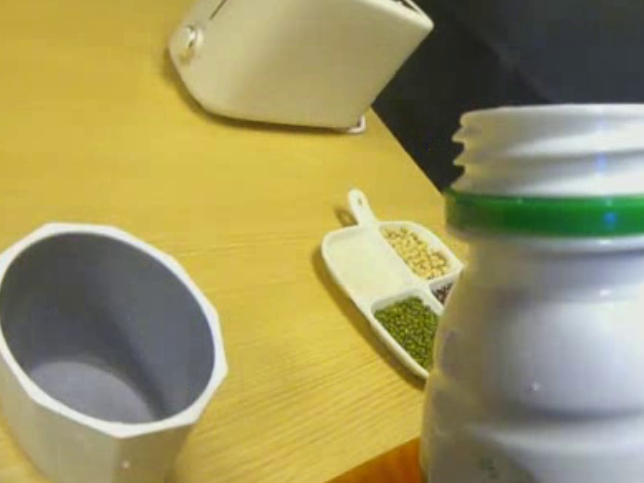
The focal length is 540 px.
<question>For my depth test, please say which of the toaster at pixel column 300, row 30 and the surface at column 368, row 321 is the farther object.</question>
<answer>toaster at pixel column 300, row 30</answer>
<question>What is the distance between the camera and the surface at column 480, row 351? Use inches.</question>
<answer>3.0</answer>
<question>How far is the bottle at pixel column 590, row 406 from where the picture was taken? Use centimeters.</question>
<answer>6.2</answer>
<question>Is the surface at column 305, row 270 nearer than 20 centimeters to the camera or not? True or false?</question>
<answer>false</answer>
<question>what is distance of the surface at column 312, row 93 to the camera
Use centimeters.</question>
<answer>54.6</answer>
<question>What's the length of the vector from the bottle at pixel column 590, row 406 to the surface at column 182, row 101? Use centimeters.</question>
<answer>52.5</answer>
